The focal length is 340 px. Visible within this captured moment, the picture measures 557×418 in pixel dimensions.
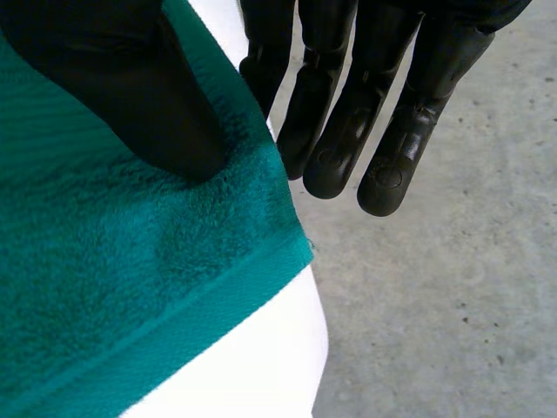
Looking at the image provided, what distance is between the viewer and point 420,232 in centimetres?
50.5

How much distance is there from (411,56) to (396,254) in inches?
11.25

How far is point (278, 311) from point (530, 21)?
1.547 feet

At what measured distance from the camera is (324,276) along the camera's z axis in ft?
1.841

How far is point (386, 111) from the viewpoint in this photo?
491mm

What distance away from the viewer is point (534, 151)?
44.5 cm

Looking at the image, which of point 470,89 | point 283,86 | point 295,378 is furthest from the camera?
point 283,86

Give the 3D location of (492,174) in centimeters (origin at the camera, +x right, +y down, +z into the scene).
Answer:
(29.6, -4.3, 46.4)

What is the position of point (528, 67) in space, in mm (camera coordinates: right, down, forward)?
(322, -177, 432)

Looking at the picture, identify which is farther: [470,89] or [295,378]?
[470,89]

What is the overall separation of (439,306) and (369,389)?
7.40 inches

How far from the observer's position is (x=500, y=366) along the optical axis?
500 mm

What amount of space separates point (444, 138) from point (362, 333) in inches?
12.84

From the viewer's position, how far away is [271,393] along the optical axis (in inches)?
12.55

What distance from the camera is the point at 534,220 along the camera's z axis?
0.458 m

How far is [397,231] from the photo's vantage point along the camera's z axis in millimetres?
514

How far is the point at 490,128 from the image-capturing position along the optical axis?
0.456m

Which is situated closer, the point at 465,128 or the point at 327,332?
the point at 465,128

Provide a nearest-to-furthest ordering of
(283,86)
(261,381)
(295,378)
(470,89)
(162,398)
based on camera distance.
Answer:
(162,398) → (261,381) → (295,378) → (470,89) → (283,86)

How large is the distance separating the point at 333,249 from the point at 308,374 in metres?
0.194

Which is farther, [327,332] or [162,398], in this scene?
[327,332]

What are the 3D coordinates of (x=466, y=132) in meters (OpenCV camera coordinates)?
(0.260, -0.100, 0.465)

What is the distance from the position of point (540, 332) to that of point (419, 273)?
178 mm
